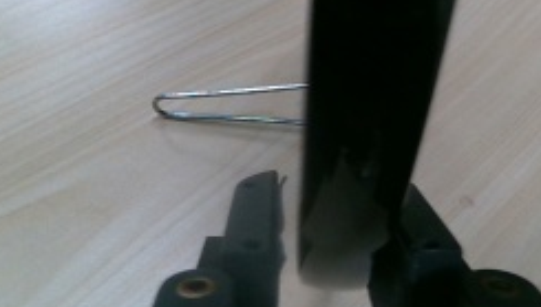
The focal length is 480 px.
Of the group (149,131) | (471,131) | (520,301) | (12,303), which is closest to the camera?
(520,301)

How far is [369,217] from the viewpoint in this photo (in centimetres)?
7.2

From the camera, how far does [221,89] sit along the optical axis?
21.7 centimetres

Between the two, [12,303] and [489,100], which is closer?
[12,303]

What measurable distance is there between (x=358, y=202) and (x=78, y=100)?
0.17 m

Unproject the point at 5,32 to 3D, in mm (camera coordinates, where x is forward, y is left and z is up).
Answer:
(216, 118, 54)

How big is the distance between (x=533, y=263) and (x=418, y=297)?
0.15 m

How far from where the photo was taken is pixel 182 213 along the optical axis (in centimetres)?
18.2

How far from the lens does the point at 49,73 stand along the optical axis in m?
0.21

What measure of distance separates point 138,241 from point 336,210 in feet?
0.39

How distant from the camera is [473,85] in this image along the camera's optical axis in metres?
0.24

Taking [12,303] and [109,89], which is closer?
[12,303]

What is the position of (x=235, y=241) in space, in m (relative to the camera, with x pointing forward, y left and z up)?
(0.079, 0.006, -0.015)

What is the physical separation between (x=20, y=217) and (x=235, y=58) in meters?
0.12

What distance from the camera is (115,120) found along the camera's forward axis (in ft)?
0.66

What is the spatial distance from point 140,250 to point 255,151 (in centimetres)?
6.2

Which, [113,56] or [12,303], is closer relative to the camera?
[12,303]

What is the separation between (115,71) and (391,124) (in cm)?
17.8

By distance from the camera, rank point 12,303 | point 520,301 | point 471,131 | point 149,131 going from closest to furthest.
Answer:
point 520,301
point 12,303
point 149,131
point 471,131

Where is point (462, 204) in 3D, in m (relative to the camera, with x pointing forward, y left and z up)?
(0.203, -0.082, -0.022)

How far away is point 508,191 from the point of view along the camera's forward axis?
0.691 ft

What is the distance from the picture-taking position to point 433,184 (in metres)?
0.21

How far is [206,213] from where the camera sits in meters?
0.18
